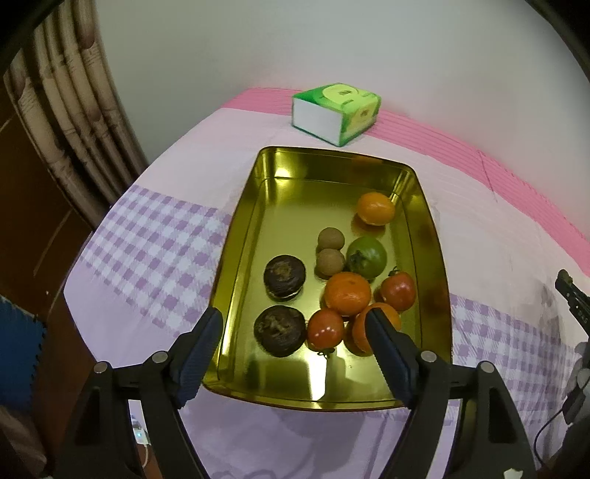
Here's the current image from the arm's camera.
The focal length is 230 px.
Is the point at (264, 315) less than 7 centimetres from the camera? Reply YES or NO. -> NO.
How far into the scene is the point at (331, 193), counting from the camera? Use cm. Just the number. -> 25.9
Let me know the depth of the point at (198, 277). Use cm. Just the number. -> 20.4
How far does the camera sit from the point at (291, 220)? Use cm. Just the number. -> 23.8
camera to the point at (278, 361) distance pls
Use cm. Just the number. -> 16.8
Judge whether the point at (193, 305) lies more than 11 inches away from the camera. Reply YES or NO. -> NO.
